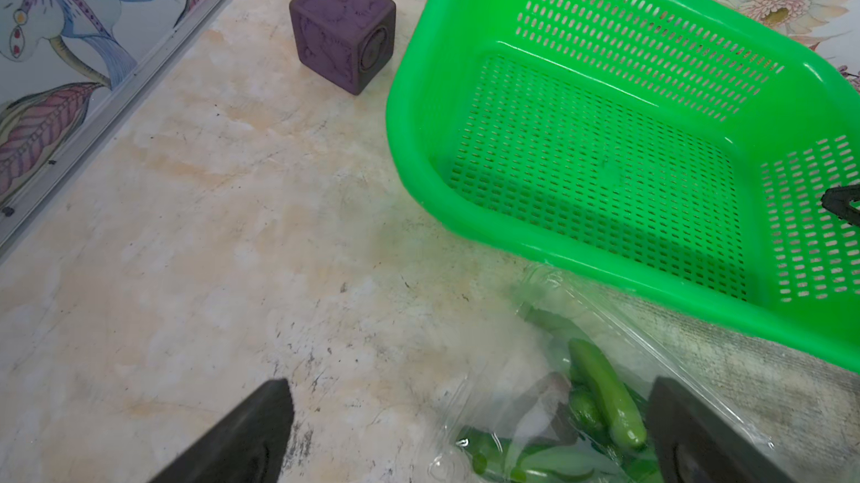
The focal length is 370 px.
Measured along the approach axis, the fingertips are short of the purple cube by 0.22 m.
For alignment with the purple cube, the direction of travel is left.
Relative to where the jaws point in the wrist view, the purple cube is 0.06 m up.
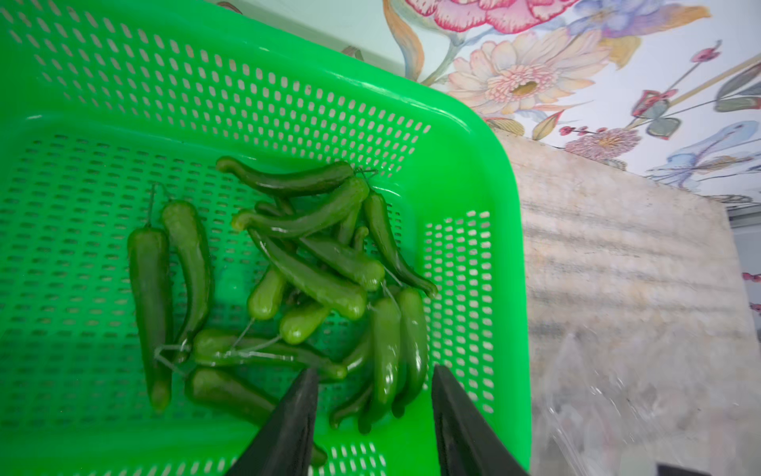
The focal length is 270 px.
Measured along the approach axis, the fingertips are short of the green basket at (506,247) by 0.09 m.
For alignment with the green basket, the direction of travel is right.
